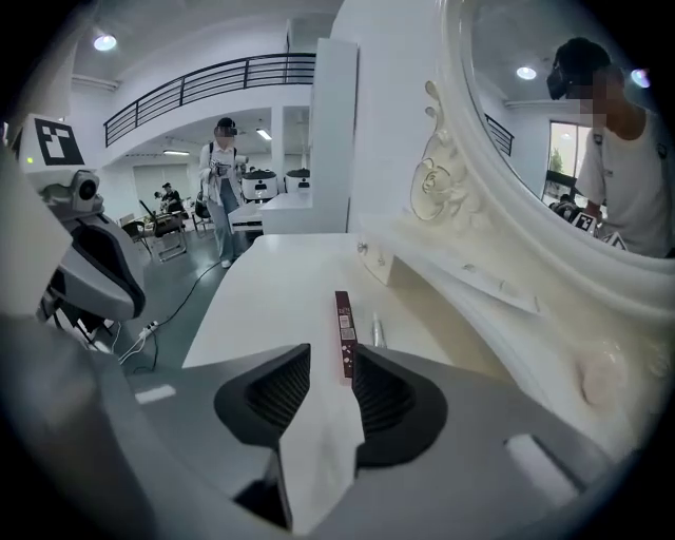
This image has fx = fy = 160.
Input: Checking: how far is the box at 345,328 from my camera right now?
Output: Close to 0.176 meters.
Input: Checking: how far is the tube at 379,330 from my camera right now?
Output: Close to 0.189 meters.
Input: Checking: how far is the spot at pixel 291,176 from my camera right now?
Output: Close to 2.129 meters.
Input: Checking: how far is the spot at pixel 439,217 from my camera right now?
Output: Close to 0.261 meters.
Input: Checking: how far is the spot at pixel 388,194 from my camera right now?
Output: Close to 0.494 meters.
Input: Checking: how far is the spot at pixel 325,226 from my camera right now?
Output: Close to 1.073 meters.
